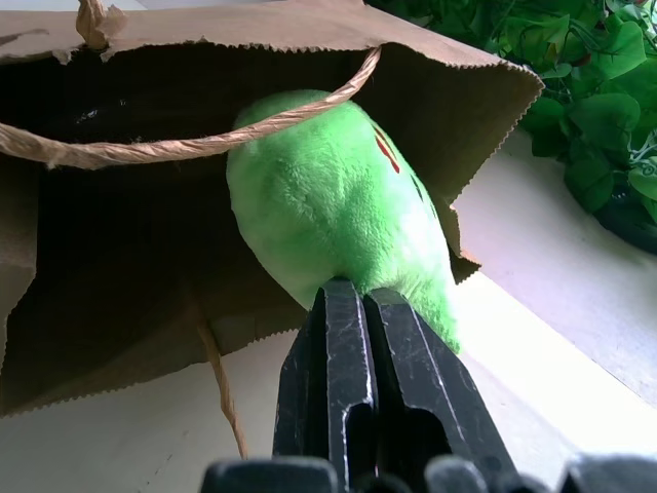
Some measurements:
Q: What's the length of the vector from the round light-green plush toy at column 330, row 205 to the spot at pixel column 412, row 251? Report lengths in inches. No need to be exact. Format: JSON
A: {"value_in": 1}
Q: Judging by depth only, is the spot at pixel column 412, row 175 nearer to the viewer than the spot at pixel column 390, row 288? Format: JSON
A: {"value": false}
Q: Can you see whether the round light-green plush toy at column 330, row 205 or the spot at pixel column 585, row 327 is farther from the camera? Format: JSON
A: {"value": "spot at pixel column 585, row 327"}
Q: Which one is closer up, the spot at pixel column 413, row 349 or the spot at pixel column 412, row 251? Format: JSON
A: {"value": "spot at pixel column 413, row 349"}
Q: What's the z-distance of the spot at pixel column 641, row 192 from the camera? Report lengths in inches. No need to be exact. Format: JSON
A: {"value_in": 11}
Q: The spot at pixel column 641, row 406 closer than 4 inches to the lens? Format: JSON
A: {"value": false}
